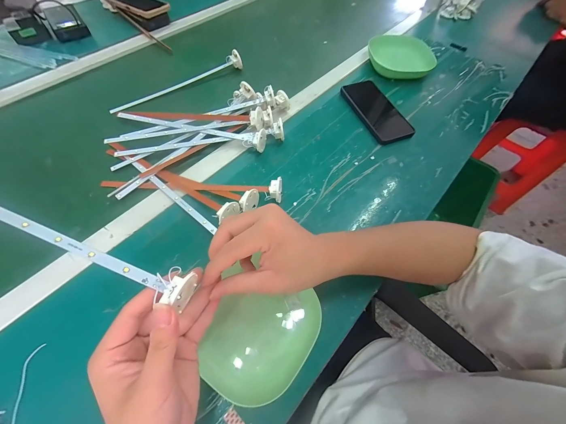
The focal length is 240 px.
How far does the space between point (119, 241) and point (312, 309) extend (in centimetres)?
28.0

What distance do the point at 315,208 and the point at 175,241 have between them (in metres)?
0.210

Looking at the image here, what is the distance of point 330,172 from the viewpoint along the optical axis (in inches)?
16.12

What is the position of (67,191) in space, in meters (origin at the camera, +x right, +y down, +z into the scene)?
(-0.335, -0.031, 0.375)

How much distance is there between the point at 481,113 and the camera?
1.656 feet

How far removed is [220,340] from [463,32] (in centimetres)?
101.3

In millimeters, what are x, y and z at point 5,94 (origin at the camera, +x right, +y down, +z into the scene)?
(-566, -241, 492)

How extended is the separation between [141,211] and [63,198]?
0.403ft

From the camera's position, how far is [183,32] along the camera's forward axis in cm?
61.9

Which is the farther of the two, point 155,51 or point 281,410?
point 155,51

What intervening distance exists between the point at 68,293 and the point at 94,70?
20.57 inches

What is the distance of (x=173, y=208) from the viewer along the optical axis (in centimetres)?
35.9

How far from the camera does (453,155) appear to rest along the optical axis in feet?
1.459

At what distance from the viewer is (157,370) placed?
0.543 ft

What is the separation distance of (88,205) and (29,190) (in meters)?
0.096

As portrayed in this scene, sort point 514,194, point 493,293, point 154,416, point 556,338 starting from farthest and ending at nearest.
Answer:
point 514,194, point 493,293, point 556,338, point 154,416

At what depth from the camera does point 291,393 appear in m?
0.266

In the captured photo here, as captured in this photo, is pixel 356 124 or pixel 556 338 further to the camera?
pixel 356 124

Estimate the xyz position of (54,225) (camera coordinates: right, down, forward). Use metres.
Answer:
(-0.318, 0.019, 0.336)

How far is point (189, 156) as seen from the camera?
41.9 centimetres

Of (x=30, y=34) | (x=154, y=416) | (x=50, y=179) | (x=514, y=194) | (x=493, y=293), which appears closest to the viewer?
(x=154, y=416)

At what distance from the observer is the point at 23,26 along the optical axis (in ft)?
1.889

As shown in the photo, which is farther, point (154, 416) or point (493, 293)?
point (493, 293)
